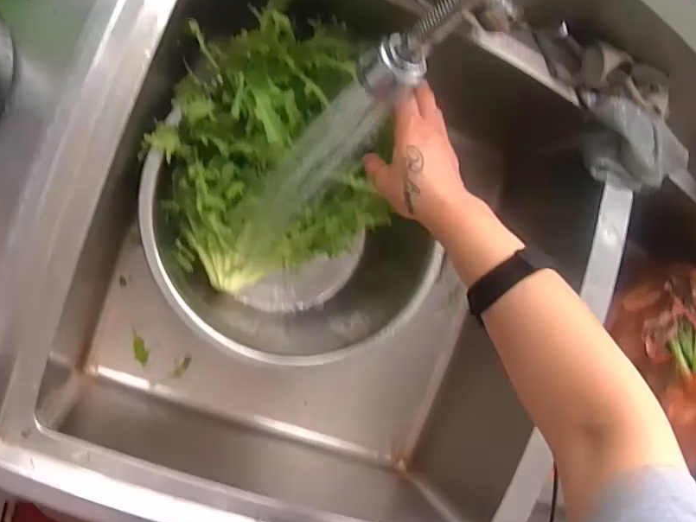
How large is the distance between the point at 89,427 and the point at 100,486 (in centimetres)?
24.1

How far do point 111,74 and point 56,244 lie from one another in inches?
6.37

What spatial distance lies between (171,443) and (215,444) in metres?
0.06

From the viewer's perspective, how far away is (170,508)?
1.445 feet

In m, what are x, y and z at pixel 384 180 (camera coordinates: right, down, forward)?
(0.034, -0.070, 0.464)

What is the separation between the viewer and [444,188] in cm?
43.4

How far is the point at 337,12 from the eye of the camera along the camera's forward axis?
566 mm

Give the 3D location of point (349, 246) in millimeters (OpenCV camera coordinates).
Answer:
(2, -20, 736)

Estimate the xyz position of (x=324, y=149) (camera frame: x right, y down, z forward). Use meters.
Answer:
(-0.019, -0.104, 0.491)

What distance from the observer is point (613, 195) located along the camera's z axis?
1.943ft

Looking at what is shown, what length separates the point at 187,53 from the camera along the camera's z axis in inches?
22.38

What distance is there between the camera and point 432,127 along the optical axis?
1.534ft

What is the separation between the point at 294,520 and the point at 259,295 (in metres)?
0.32

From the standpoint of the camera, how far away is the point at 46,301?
0.40 m

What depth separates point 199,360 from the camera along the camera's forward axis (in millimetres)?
699

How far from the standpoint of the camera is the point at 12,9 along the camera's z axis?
422 millimetres
